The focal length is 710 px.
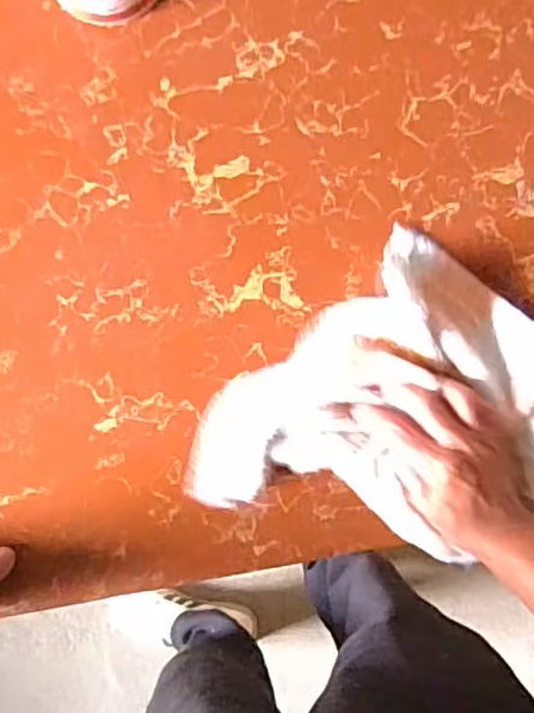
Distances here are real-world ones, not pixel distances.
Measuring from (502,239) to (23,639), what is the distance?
99.0cm

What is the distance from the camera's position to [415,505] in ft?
1.62

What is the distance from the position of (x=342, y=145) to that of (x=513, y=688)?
15.88 inches

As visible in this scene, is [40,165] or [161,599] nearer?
[40,165]

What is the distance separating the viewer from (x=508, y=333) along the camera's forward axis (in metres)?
0.51

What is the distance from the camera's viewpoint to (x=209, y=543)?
20.32 inches

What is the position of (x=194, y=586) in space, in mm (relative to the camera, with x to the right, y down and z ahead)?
(-118, 375, 1116)

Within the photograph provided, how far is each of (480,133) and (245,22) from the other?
187 mm

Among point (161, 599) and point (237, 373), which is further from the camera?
point (161, 599)

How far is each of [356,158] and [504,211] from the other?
0.378ft

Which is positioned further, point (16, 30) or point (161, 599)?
point (161, 599)

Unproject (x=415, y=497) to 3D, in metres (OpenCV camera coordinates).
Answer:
(0.106, 0.101, 0.494)

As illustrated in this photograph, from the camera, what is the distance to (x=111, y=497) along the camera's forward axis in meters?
0.52

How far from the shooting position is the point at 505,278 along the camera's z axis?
530 millimetres

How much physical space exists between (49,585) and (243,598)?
0.65m

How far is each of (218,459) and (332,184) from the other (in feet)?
0.71

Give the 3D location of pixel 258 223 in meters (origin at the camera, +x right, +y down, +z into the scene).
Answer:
(-0.006, -0.095, 0.528)

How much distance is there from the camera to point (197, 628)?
3.303ft

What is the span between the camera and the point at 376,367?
1.645 ft

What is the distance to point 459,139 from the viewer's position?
0.53 meters

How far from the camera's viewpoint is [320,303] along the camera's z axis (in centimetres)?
52.5
